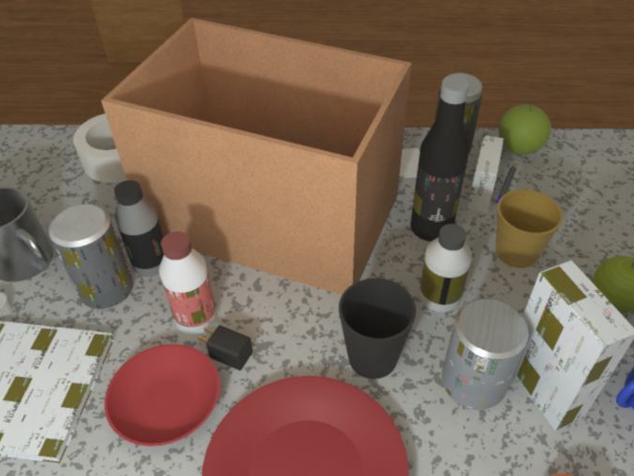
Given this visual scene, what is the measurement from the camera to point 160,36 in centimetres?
220.3

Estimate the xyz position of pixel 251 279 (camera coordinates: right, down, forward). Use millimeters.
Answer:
(-84, 53, 806)

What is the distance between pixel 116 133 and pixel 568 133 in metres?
0.701

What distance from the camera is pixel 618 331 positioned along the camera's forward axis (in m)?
0.545

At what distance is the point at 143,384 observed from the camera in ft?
2.293

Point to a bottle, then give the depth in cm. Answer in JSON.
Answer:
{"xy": [442, 163], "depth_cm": 74.4}

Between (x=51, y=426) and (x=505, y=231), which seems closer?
(x=51, y=426)

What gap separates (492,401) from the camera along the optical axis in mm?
661

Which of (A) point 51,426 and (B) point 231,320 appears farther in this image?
(B) point 231,320

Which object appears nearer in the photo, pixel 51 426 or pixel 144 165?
pixel 51 426

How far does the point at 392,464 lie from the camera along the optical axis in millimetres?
619

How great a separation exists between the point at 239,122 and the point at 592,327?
0.572 meters

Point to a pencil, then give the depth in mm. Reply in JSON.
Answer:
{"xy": [508, 181], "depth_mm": 911}

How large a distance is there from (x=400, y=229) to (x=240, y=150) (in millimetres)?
286

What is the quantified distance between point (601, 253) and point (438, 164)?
0.273 meters

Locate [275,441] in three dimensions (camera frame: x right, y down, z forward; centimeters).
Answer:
(-4.3, 21.2, 65.1)

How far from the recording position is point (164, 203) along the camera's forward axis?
790 millimetres

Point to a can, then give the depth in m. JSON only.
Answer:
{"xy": [483, 352], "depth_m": 0.597}

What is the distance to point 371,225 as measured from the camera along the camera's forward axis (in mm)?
776

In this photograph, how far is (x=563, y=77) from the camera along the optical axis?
2.196 metres
